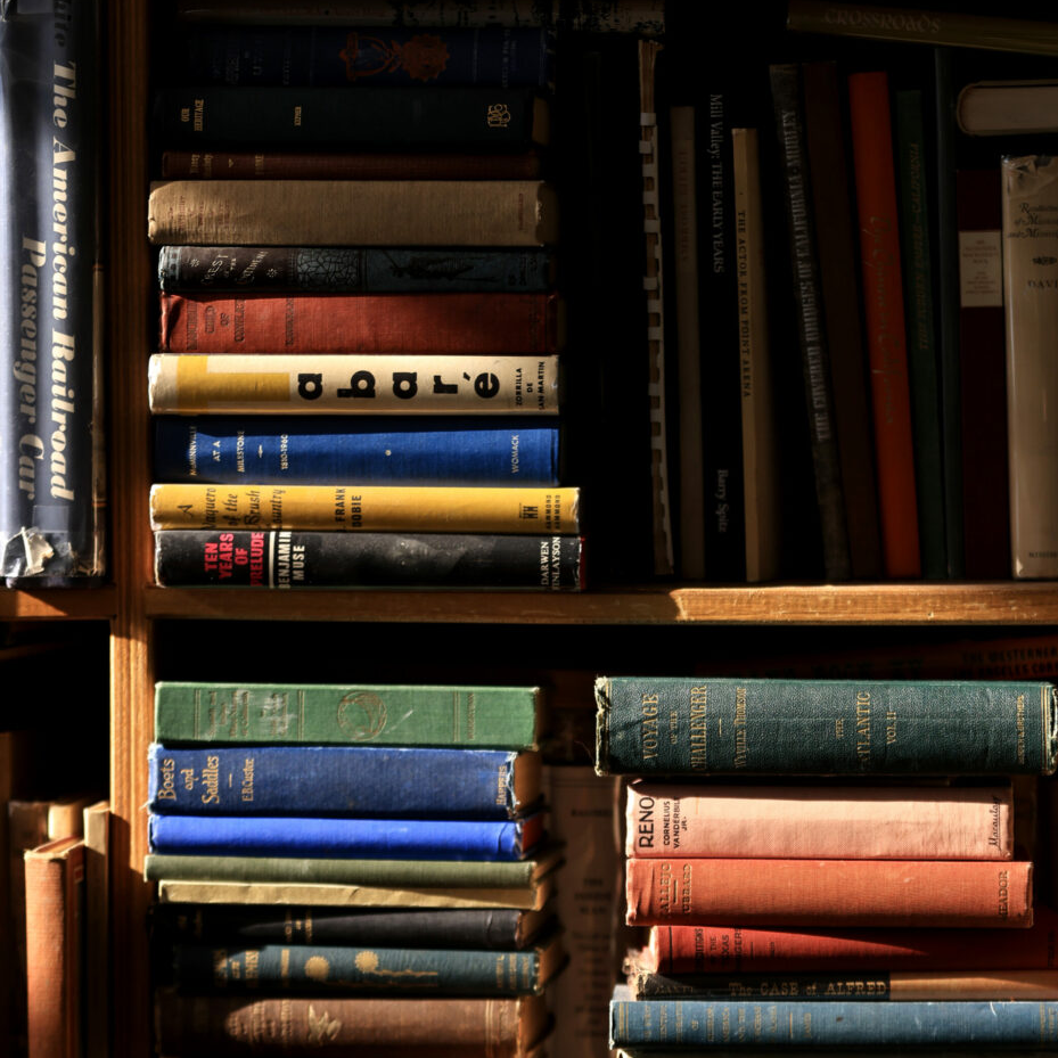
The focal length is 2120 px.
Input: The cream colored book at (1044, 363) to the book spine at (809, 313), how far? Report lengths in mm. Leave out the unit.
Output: 122
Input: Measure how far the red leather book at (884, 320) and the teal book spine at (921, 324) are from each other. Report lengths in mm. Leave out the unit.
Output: 19
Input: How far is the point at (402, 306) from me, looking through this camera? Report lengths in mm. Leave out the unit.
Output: 1067
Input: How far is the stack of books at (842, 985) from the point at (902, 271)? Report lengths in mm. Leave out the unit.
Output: 365
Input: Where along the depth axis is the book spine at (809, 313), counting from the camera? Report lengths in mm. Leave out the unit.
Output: 1095
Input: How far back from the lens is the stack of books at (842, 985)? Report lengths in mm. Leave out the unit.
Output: 1048
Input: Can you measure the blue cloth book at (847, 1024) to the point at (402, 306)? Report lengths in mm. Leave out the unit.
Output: 420
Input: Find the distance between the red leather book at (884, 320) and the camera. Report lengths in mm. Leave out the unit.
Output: 1095
